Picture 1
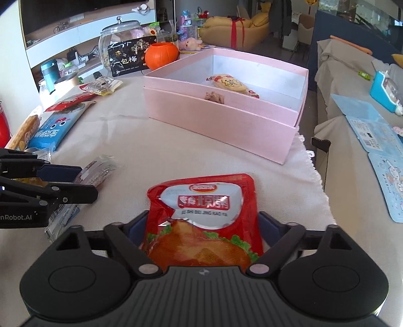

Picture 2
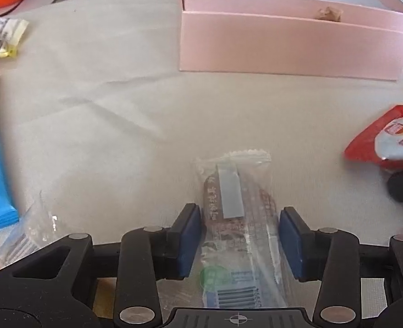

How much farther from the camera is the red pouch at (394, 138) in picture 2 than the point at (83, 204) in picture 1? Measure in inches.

1.1 inches

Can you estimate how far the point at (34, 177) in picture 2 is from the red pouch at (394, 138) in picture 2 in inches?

8.6 inches

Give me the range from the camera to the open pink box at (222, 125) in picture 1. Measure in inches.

8.1 inches

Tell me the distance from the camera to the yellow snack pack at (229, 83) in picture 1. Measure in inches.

11.5 inches

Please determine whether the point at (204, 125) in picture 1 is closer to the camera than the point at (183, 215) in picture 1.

nope

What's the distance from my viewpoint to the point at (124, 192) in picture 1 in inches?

6.9 inches

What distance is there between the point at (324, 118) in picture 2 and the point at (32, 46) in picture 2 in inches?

10.0 inches

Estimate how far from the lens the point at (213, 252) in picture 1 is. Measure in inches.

4.1 inches

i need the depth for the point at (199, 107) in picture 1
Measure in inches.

8.0 inches

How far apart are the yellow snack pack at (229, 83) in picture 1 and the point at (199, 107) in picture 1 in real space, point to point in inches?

5.0 inches

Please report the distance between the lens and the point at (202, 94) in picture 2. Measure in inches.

9.3 inches

